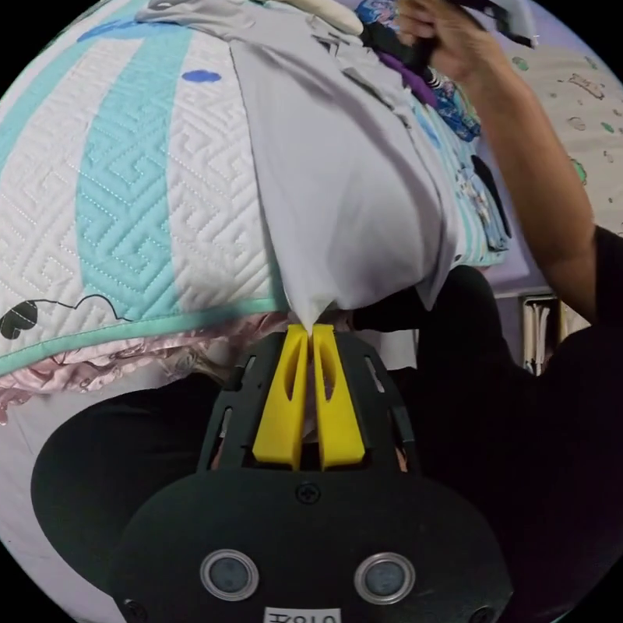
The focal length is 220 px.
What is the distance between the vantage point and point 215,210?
17.6cm

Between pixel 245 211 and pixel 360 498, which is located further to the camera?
pixel 245 211

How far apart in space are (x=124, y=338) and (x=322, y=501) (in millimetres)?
215

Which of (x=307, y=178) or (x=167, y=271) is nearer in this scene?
(x=167, y=271)

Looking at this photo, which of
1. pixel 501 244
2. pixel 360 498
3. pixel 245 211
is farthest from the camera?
pixel 501 244

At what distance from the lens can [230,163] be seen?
6.88 inches

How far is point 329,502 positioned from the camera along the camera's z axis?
4.2 cm

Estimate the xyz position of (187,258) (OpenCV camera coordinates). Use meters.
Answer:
(-0.109, -0.047, 0.172)

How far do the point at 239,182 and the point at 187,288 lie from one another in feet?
0.363

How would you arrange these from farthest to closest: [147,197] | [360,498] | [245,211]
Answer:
1. [245,211]
2. [147,197]
3. [360,498]

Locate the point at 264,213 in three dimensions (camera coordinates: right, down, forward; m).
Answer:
(-0.046, -0.096, 0.201)

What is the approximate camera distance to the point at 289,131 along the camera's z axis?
21.0 cm

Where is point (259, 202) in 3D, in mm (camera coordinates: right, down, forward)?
(-51, -106, 197)

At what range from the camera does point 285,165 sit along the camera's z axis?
0.679 ft

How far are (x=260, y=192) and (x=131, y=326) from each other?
17.5cm

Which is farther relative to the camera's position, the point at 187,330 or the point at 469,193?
the point at 469,193

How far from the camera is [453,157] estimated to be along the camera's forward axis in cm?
75.7

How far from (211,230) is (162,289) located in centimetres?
6.8

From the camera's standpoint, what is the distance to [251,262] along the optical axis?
0.696 feet

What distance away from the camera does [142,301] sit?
0.158m

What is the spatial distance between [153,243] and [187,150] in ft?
0.297

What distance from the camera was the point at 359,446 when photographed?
6.2 centimetres

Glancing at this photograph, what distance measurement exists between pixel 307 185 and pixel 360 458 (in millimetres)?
249
